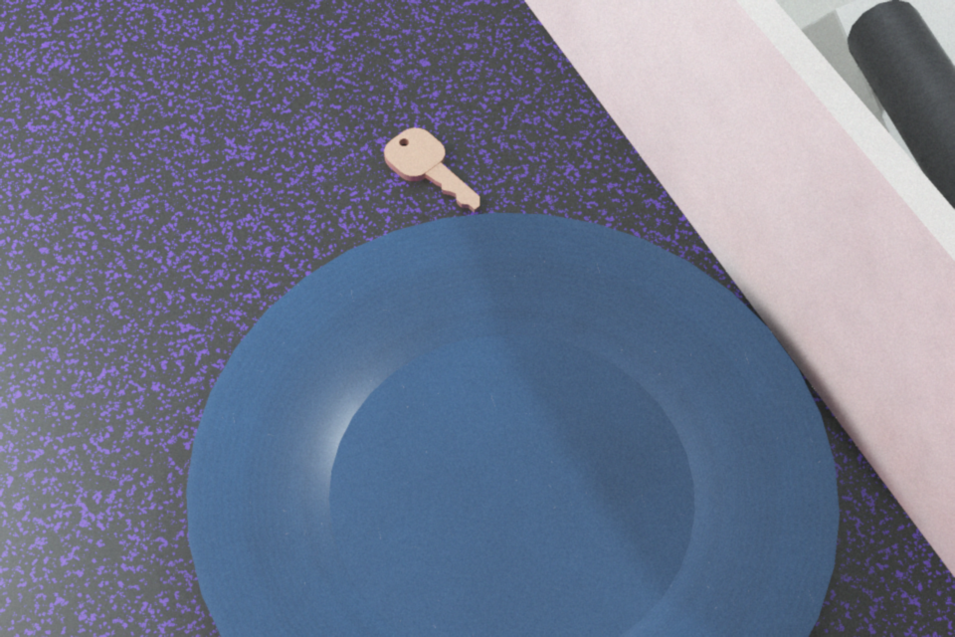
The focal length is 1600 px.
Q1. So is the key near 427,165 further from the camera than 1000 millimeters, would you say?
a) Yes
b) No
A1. b) No

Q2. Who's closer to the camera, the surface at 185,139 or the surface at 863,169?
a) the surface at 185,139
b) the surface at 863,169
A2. b) the surface at 863,169

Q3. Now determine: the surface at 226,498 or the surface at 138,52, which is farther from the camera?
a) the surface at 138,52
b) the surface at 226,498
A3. a) the surface at 138,52

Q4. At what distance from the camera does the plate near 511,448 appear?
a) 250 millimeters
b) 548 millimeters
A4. b) 548 millimeters

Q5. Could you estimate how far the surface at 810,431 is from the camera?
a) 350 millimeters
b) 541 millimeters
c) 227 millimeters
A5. b) 541 millimeters

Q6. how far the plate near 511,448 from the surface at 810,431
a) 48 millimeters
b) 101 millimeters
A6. b) 101 millimeters

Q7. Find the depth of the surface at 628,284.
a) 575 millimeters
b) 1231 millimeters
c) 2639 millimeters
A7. a) 575 millimeters

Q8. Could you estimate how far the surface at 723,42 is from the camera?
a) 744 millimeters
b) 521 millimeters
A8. b) 521 millimeters

